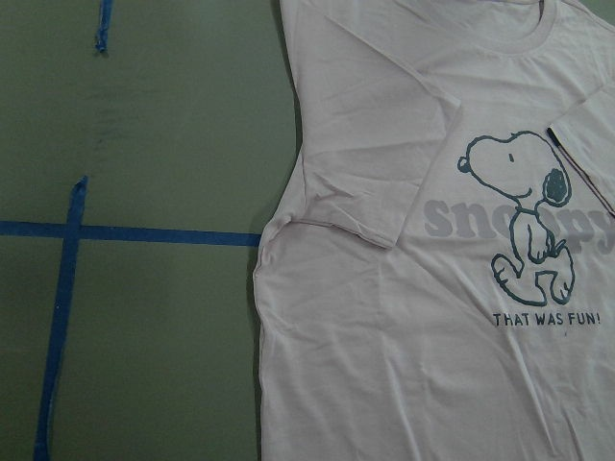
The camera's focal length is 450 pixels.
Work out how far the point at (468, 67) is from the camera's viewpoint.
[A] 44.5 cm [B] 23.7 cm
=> A
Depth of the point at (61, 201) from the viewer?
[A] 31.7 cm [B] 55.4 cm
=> A
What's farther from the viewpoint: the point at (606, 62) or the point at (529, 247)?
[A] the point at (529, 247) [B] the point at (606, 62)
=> B
